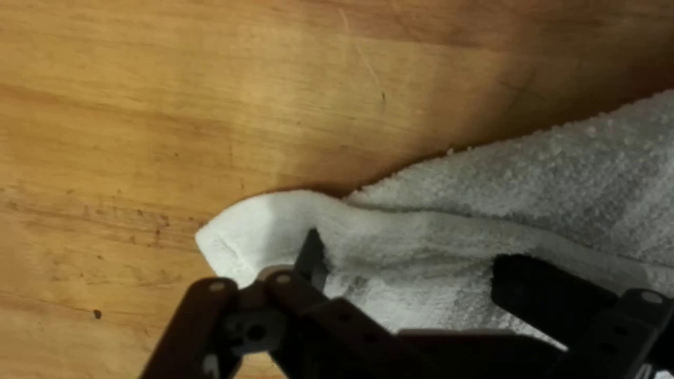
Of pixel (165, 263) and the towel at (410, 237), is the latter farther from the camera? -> no
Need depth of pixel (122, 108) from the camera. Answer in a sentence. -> From the lens, pixel (122, 108) is about 15.5 centimeters away.
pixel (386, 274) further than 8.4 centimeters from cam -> yes
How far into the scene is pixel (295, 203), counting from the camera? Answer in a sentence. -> In camera coordinates, pixel (295, 203) has a depth of 15.0 centimeters.
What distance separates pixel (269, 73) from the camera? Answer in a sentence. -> Pixel (269, 73) is at a depth of 13.6 centimeters.
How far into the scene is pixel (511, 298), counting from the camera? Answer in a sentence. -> Seen from the camera, pixel (511, 298) lies at a depth of 13.3 centimeters.
